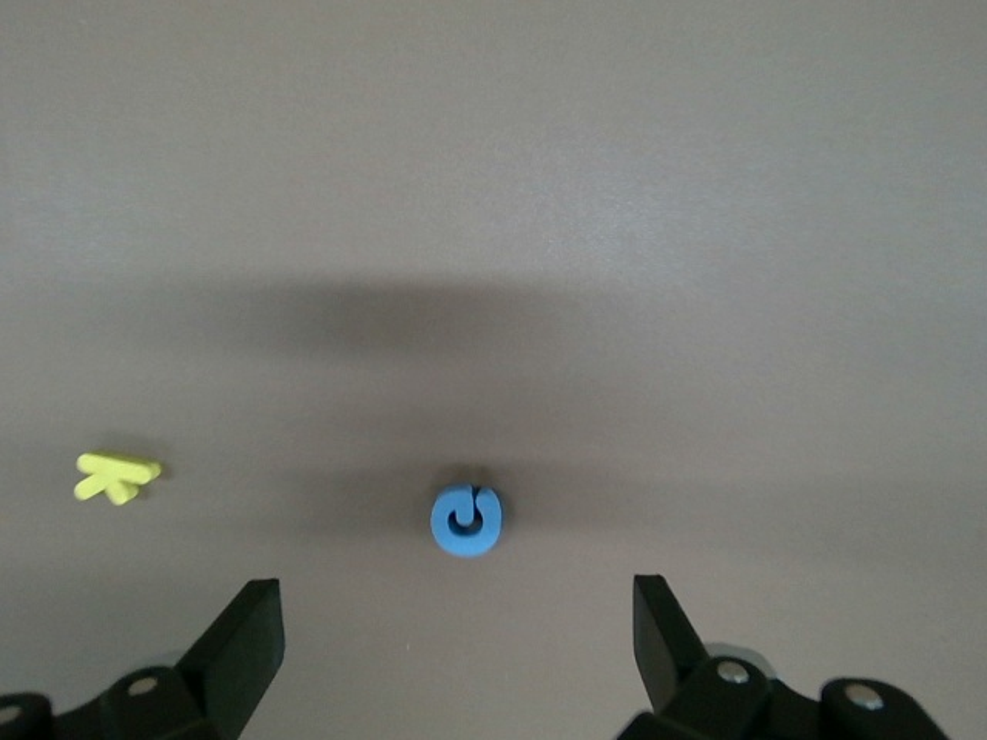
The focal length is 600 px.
Q: Toward the yellow letter at 116,478: must the blue round letter at 464,520 shift left or right in the frame?
(A) left
(B) right
A: A
Q: Picture the gripper moving 9.7 in forward the way it points: would its fingertips end up past the blue round letter at 464,520?
(A) No
(B) Yes
A: B
